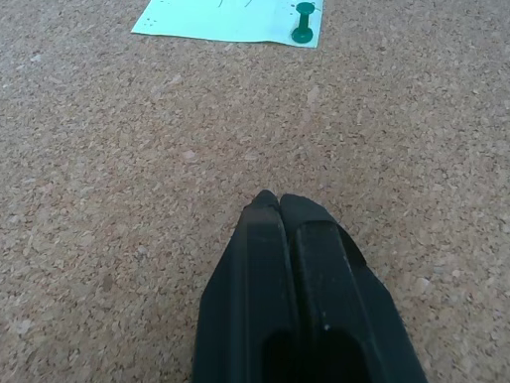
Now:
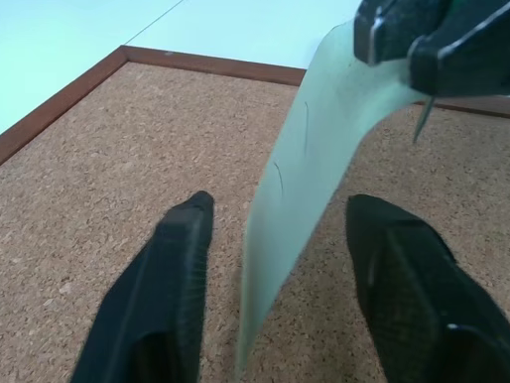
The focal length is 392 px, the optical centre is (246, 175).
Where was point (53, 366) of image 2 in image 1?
[21, 106]
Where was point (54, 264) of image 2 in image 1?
[28, 42]
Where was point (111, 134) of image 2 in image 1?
out of view
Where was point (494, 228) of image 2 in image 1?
[445, 16]
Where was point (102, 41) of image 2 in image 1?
out of view
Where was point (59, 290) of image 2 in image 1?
[30, 59]
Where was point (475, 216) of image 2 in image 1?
[429, 7]
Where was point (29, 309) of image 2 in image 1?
[4, 71]
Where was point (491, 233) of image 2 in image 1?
[440, 20]
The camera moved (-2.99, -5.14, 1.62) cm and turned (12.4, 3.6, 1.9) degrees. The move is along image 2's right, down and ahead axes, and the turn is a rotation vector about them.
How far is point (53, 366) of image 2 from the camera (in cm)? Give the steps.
Same point in image 1: (21, 106)
Lens distortion: small
Corrected for the turn = (21, 106) rotated by (-12.4, -3.6, -1.9) degrees = (-11, 199)
Shift in y = 199 − 366 = -167 px
Pixels from centre = 199 − 175 = 24 px
Depth = (focal length × move down − pixels from centre × move ahead) ÷ shift = (392 × (-5.14) − 24 × 1.62) ÷ (-167) = (-2014.88 − 38.88) ÷ (-167) = -2053.76 ÷ (-167) = 12.3 cm
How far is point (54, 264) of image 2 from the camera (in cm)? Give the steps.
Same point in image 1: (28, 42)
Lens distortion: small
Corrected for the turn = (28, 42) rotated by (-12.4, -3.6, -1.9) degrees = (3, 136)
Shift in y = 136 − 264 = -128 px
Pixels from centre = 136 − 175 = -39 px
Depth = (focal length × move down − pixels from centre × move ahead) ÷ shift = (392 × (-5.14) − (-39) × 1.62) ÷ (-128) = (-2014.88 − (-63.18)) ÷ (-128) = -1951.7 ÷ (-128) = 15.2 cm
